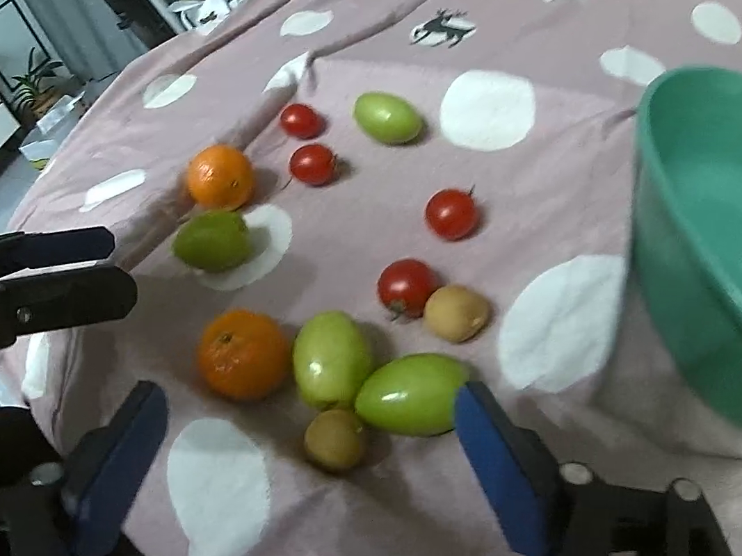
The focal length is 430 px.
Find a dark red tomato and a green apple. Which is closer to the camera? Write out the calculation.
Dark red tomato: at (409, 281), depth ≈ 19.4 cm
Green apple: at (409, 395), depth ≈ 15.2 cm
Comparison: 15.2 < 19.4
Answer: green apple
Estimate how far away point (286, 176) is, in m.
0.303
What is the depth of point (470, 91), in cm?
27.1
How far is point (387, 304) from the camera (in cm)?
19.8
